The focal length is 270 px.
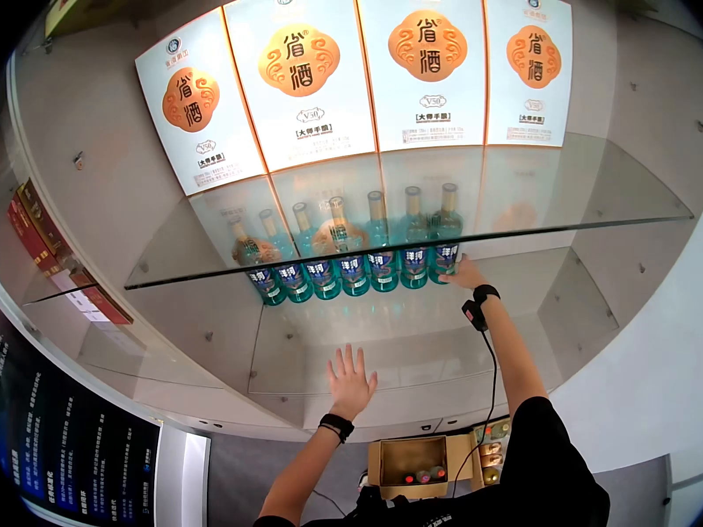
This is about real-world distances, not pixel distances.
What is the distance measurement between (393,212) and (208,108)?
0.429 m

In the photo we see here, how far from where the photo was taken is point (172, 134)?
33.4 cm

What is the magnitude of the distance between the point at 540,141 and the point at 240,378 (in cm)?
77.4

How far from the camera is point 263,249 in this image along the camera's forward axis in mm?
508

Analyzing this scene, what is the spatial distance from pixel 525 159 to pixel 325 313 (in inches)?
26.02

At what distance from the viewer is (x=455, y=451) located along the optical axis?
3.131 ft

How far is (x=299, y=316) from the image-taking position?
81.3 centimetres

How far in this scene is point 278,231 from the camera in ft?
1.923

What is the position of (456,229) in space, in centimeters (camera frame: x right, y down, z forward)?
(22.8, -7.6, 55.7)

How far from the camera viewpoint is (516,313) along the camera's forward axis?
95.6 cm

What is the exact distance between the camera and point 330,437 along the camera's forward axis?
0.391 metres

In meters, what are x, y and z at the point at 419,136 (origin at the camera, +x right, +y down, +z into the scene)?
(0.099, -0.191, 0.363)

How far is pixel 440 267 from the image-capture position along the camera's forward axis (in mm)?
645

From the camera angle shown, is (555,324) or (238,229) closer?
(238,229)

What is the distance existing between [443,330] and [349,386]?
1.512 ft

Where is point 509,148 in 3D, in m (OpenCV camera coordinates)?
(0.263, -0.197, 0.371)

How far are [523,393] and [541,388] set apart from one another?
0.028m

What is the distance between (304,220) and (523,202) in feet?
1.449

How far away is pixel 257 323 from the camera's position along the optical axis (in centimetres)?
67.8
